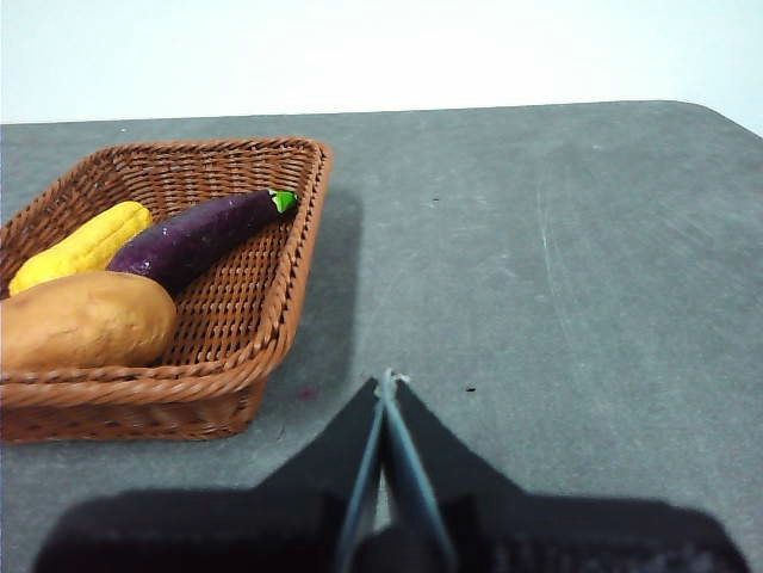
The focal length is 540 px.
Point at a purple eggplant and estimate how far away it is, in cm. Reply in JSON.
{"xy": [179, 247], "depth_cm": 33.6}
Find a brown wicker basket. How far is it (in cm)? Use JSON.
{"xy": [240, 310], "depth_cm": 33.8}
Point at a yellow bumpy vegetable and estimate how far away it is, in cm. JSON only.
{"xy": [88, 250], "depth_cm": 32.3}
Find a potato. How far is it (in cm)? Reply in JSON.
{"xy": [97, 316], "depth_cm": 25.2}
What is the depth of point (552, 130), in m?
0.637
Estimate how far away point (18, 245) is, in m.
0.332
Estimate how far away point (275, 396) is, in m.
0.292
